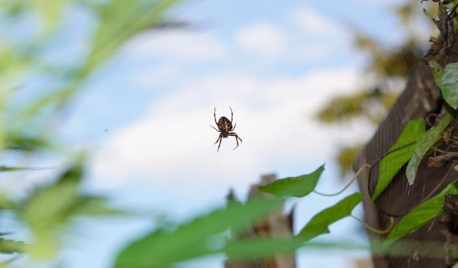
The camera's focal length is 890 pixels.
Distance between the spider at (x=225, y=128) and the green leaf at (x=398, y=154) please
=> 197 mm
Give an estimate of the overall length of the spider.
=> 34 mm
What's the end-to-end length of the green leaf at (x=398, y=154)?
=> 54 mm
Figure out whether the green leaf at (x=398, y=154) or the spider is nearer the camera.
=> the green leaf
